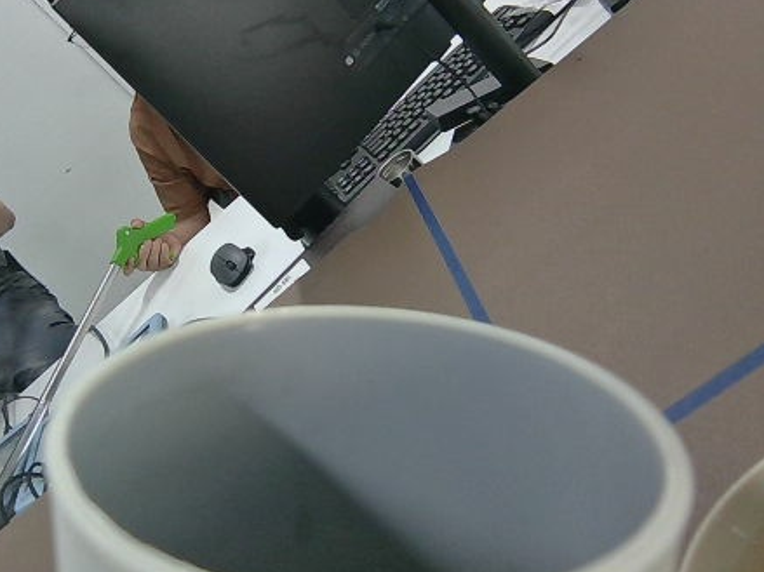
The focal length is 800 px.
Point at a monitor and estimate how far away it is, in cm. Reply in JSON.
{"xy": [256, 14], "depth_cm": 79.4}
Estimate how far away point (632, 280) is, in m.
0.47
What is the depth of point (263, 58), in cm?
80.5
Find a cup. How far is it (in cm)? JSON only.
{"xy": [333, 468], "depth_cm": 15.4}
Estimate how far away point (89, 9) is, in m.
0.75
